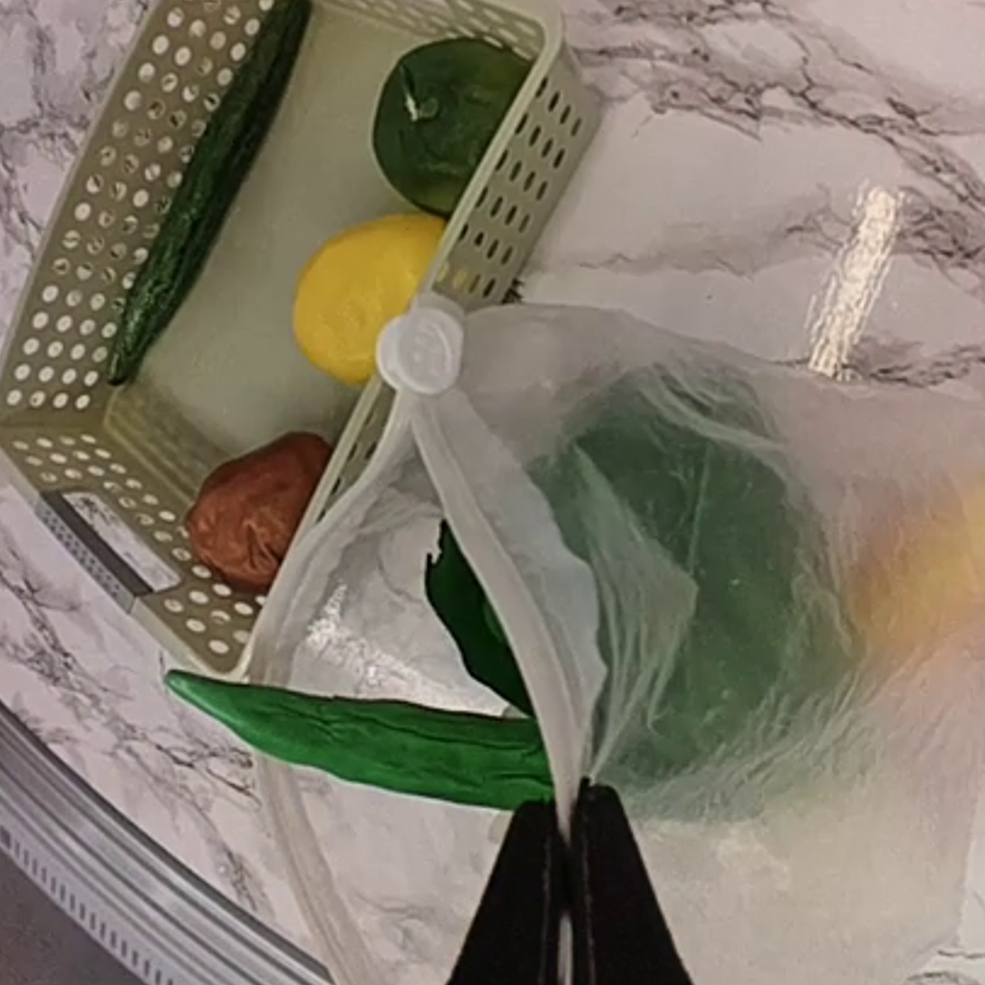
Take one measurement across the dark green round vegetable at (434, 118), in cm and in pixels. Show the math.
Real span ≈ 6.8 cm
Endpoints: (396, 190), (477, 40)
Span in the image = √((477 − 396)² + (190 − 40)²) = 170 px
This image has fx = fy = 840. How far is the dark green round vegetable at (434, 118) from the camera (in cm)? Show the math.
Depth = focal length × real span ÷ span in the image = 840 × 6.8 ÷ 170 = 33.6 cm
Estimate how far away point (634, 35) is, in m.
0.340
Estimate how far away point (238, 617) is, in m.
0.342
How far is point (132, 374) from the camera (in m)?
0.429
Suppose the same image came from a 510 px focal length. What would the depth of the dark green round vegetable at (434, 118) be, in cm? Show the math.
Depth = focal length × real span ÷ span in the image = 510 × 6.8 ÷ 170 = 20.4 cm
